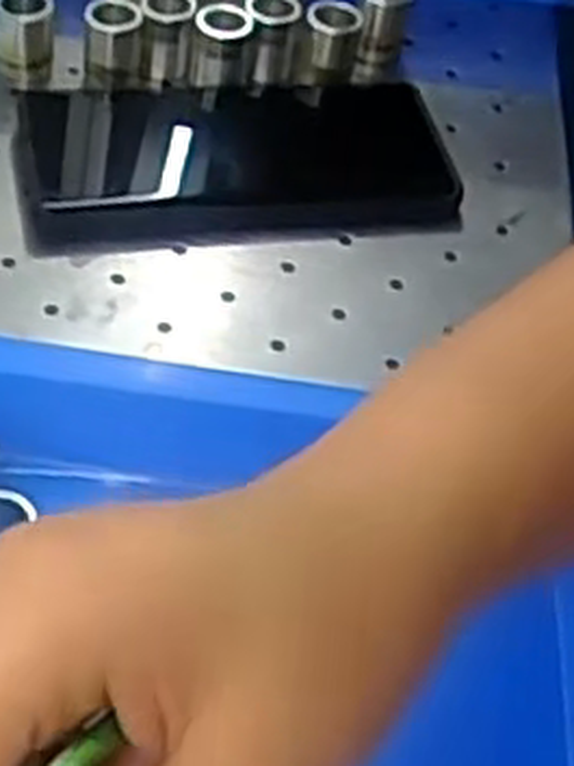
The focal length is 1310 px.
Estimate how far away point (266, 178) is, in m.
0.50
